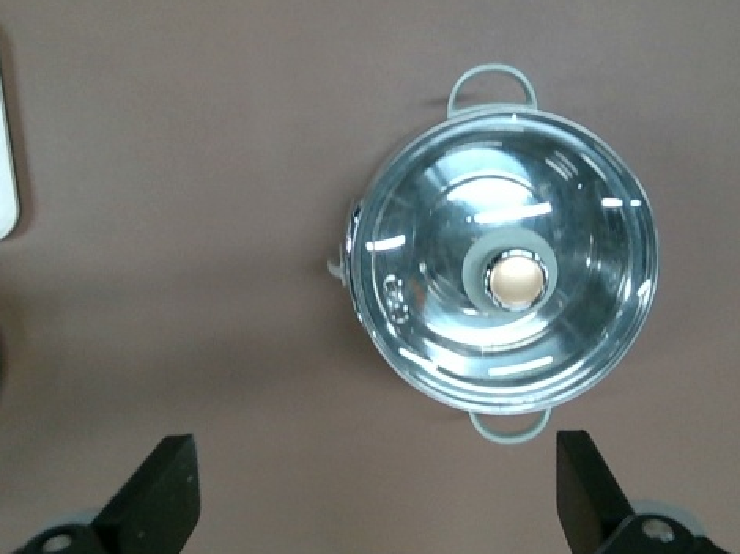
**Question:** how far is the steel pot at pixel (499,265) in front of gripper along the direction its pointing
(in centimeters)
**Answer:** roughly 26.2 cm

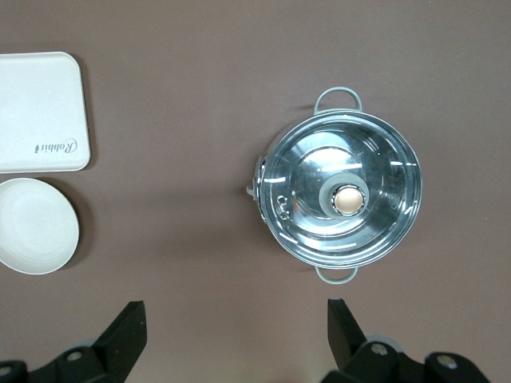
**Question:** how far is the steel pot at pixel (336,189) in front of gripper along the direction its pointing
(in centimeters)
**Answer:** roughly 25.9 cm

